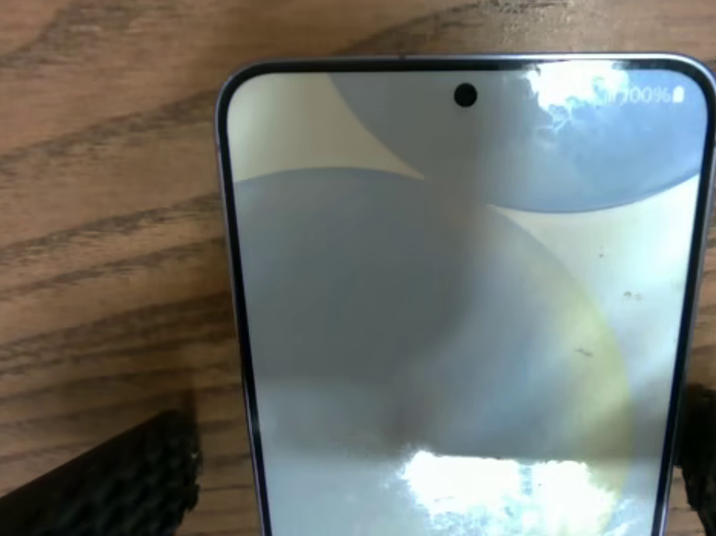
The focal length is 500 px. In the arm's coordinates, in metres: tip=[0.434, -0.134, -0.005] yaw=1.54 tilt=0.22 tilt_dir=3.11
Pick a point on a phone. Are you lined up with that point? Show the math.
Phone: pixel (466, 195)
Going straight down, the gripper lands at: (420, 436)
Error right in the picture ≈ 0.007 m
Error up in the picture ≈ 0.046 m
Picture right, in the arm's axes = (cos(yaw), sin(yaw)) = (cos(1.54), sin(1.54)) = (0.031, 1.000)
Picture up, in the arm's axes = (-sin(yaw), cos(yaw)) = (-1.000, 0.031)
Move = error right * picture right + error up * picture up = 0.007 * (0.031, 1.000) + 0.046 * (-1.000, 0.031) = (-0.046, 0.008) m
Target = tip + move = (0.434, -0.134) + (-0.046, 0.008) = (0.388, -0.126) m
Length of the move = sqrt((-0.046)^2 + 0.008^2) = 0.047 m
Lined up (within 0.02 m)? 0.047 >= 0.02, so no
